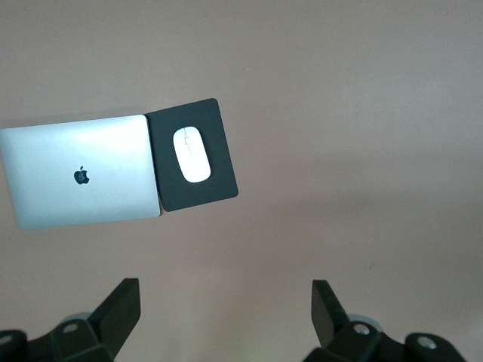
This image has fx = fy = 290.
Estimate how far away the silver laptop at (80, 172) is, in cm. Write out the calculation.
Real span ≈ 30.0 cm
Opposite edges: (8, 180), (152, 165)
Apparent span = √((152 − 8)² + (180 − 165)²) = 145 px
Depth = focal length × real span / apparent span = 290 × 30.0 / 145 = 60.0 cm
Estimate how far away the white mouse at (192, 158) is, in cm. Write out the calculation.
Real span ≈ 11.0 cm
Opposite edges: (183, 128), (199, 181)
Apparent span = √((199 − 183)² + (181 − 128)²) = 55 px
Depth = focal length × real span / apparent span = 290 × 11.0 / 55 = 58.0 cm
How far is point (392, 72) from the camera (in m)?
0.591
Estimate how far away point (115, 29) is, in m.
0.565
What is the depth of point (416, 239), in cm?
64.7
